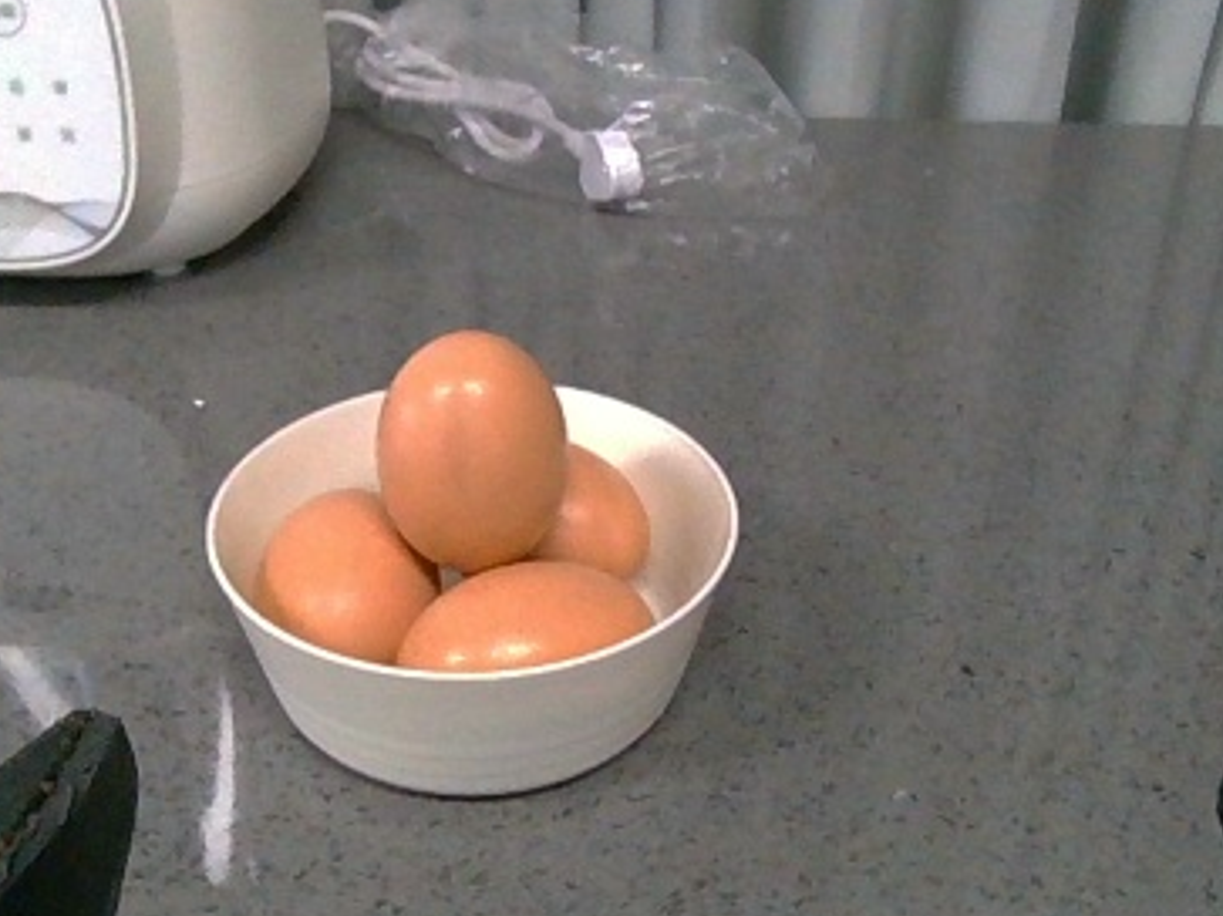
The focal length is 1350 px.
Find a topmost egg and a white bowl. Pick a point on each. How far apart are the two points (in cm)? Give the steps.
Topmost egg: at (469, 422), depth ≈ 28.3 cm
White bowl: at (537, 725), depth ≈ 27.0 cm
Gap in the image plane ≈ 6.3 cm
Depth gap = 28.3 - 27.0 = 1.3 cm
Straight-line distance = sqrt(gap in the image plane^2 + depth gap^2) = sqrt(6.3^2 + 1.3^2) = 6.4 cm
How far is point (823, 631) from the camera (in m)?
0.34
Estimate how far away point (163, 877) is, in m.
0.27
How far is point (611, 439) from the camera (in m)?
0.34
